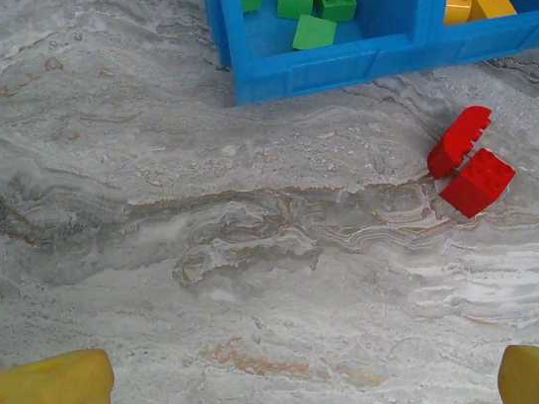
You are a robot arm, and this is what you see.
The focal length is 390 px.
Measured at the fingertips, my distance to the red lego near (467, 128) is 27.2 centimeters.
Measured at the fingertips, my distance to the studded green brick near (303, 5) is 34.3 centimeters.
Measured at the fingertips, my distance to the blue bin near (397, 35) is 28.1 centimeters.
